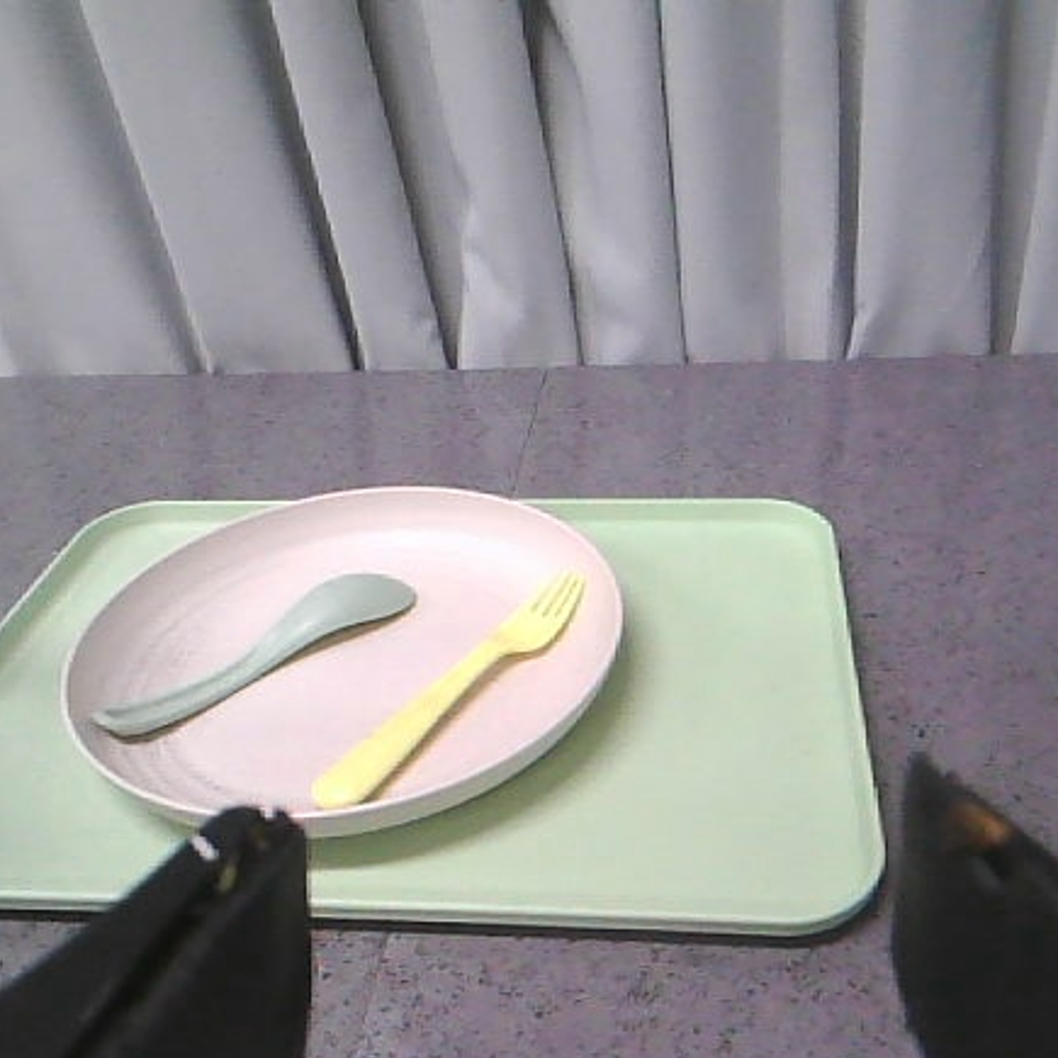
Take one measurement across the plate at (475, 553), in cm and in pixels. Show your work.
Actual size ≈ 21.8 cm
Edges: (68, 728), (622, 598)
Size in the image = √((622 - 68)² + (728 - 598)²) = 569 px
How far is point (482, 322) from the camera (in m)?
0.786
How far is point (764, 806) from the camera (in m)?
0.430
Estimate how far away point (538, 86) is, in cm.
71.5
